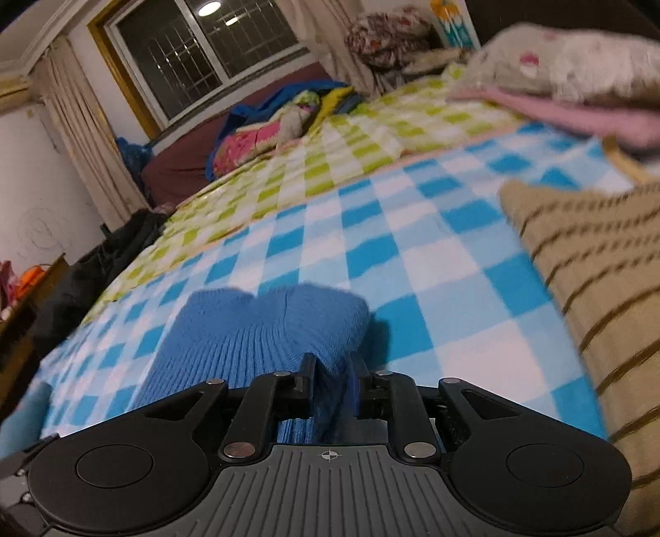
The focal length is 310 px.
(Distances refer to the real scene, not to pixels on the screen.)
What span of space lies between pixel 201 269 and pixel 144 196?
2136 millimetres

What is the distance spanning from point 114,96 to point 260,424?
9.180 feet

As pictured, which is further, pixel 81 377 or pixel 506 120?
pixel 506 120

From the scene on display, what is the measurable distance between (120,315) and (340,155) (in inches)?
22.72

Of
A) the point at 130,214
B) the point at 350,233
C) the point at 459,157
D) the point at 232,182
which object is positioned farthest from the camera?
the point at 130,214

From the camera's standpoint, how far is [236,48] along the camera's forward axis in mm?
1725

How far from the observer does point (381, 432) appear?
0.137 m

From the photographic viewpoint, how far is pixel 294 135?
4.840 feet

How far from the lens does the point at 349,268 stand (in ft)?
1.003

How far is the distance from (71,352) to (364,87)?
1.944 metres

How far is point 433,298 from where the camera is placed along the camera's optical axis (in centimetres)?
21.7

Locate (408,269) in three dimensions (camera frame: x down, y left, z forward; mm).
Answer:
(-14, -66, 256)

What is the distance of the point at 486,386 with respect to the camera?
0.495 ft

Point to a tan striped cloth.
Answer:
[598,264]

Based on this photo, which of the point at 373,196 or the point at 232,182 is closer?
the point at 373,196

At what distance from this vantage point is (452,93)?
0.636 meters

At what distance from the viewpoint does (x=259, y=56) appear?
1776 millimetres

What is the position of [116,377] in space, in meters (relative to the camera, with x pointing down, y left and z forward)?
(0.132, 0.307, 0.347)
